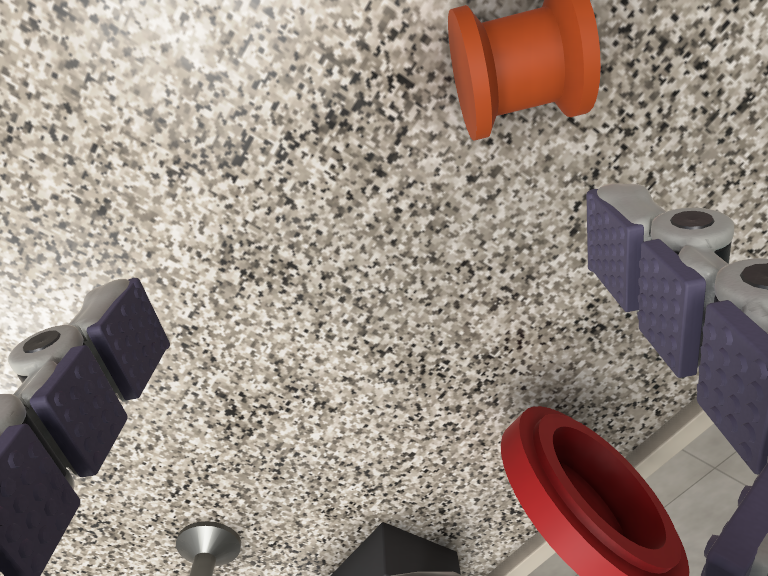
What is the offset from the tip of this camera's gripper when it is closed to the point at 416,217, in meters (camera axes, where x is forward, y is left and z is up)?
(0.231, -0.027, 0.043)

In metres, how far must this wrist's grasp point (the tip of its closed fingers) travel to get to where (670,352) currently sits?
0.075

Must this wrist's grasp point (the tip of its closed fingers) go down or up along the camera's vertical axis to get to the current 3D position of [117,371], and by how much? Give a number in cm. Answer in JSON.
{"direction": "down", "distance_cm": 2.4}

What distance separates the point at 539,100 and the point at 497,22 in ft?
0.147

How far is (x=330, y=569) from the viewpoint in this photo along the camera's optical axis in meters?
0.566

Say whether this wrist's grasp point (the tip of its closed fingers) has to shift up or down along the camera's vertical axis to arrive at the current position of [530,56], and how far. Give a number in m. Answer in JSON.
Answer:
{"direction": "up", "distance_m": 0.110}

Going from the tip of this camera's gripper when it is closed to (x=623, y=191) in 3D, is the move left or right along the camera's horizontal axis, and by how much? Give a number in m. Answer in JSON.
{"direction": "right", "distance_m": 0.061}

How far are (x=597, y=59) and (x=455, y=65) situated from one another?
80 mm

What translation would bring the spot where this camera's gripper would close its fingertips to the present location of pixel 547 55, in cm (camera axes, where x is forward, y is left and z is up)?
(12.9, -8.6, 11.1)

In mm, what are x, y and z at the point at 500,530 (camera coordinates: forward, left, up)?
(547, -113, -235)

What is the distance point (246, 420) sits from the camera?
464 millimetres

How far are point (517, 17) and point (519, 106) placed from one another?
0.043m

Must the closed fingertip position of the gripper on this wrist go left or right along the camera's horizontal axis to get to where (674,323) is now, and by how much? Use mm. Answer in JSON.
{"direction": "right", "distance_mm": 59}

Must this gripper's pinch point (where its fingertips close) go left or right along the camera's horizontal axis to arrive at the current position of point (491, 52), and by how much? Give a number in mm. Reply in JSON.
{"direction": "right", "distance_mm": 58}

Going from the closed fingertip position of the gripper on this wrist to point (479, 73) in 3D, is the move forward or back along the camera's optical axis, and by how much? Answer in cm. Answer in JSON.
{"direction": "forward", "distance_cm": 12.3}

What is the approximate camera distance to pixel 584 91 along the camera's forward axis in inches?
11.08

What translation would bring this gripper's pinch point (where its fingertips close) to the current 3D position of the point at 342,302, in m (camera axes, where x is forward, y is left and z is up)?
(0.262, 0.025, -0.015)

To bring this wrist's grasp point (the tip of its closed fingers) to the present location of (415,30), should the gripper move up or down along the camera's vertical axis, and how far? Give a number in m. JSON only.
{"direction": "up", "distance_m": 0.143}

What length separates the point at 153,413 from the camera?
456 millimetres

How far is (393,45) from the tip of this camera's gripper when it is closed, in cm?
22.4
